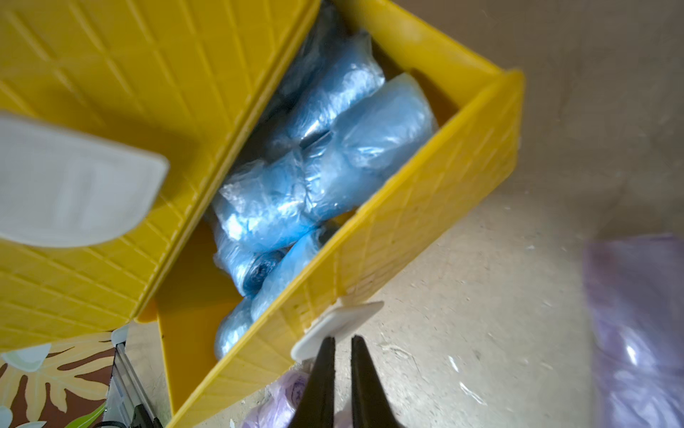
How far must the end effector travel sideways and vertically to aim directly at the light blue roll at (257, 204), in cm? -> left 3.8, up 4.3
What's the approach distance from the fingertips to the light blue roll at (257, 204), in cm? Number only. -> 3.6
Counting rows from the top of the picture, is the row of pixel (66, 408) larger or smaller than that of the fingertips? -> larger
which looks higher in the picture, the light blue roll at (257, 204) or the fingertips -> the light blue roll at (257, 204)
